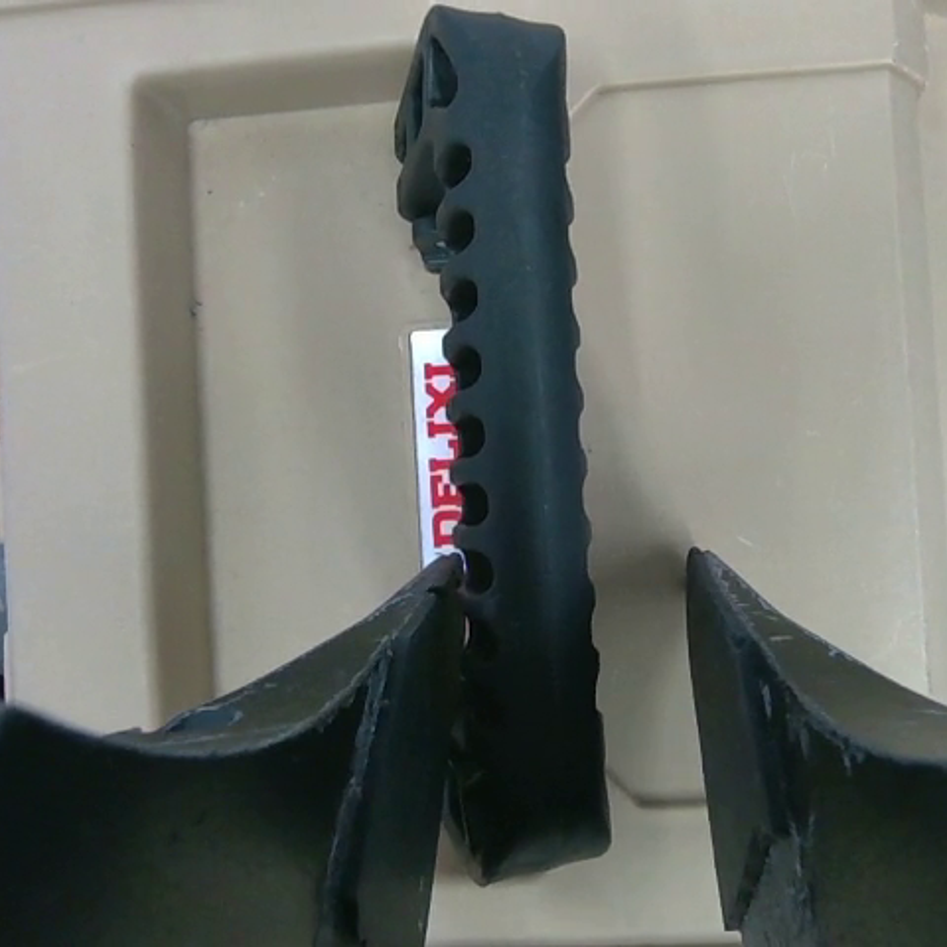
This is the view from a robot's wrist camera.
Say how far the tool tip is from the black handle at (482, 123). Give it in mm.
~82 millimetres
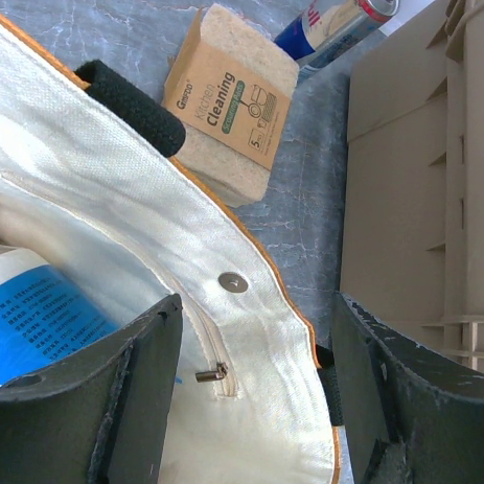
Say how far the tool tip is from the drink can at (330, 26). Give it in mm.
~310 millimetres
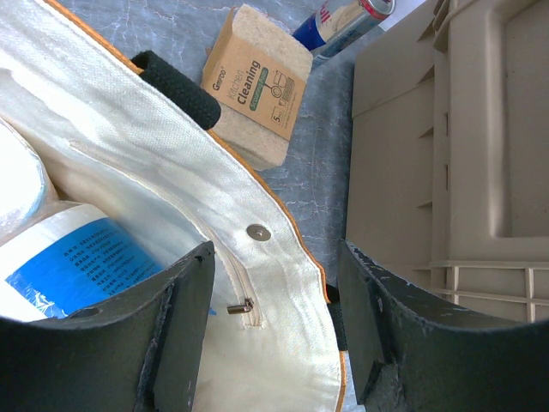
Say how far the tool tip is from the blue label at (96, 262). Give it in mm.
~104 millimetres
